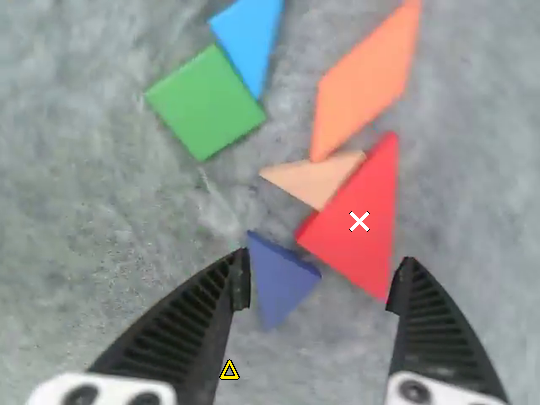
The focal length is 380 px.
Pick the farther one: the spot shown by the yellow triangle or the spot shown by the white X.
the spot shown by the yellow triangle

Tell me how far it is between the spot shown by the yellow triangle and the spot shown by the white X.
about 12.9 centimeters

